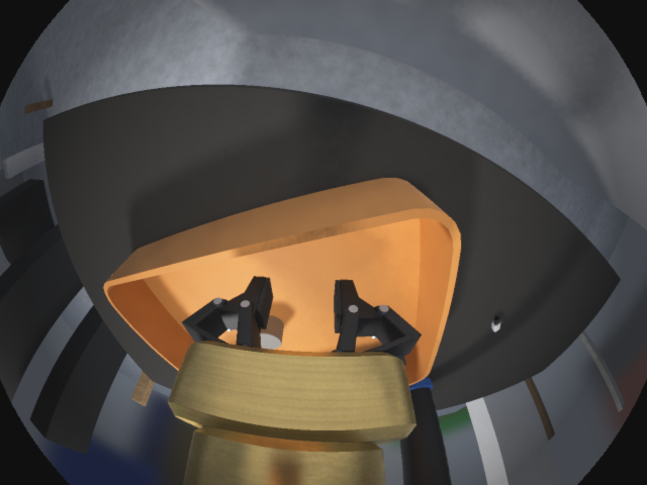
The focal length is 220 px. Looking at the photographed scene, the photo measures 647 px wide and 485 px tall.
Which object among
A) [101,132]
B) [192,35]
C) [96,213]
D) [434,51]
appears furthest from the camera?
[192,35]

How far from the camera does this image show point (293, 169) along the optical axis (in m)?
0.143

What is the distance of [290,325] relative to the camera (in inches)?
8.91

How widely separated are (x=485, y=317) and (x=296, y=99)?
34.7cm

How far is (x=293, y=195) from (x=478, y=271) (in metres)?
0.206

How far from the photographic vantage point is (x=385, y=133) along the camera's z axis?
130 mm

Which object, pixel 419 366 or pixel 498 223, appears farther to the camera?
pixel 419 366

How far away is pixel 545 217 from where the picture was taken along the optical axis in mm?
159

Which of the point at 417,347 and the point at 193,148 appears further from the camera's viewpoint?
the point at 417,347

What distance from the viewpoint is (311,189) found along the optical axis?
15.1 cm

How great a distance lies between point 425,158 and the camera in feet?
0.453

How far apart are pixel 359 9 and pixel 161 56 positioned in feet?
2.685

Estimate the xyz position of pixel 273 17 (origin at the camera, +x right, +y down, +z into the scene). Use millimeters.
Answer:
(-145, -654, 380)

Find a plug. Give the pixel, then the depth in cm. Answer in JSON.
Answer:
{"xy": [495, 323], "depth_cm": 23.9}

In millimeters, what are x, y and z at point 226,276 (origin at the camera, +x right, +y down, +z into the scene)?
(-90, 32, 189)

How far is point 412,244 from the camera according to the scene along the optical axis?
0.172m

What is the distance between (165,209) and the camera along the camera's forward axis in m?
0.155

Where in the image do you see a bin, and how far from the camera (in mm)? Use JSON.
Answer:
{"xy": [303, 271], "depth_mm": 186}

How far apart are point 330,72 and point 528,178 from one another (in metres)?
1.116

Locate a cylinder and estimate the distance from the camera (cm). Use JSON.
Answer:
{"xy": [272, 333], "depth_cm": 19.8}
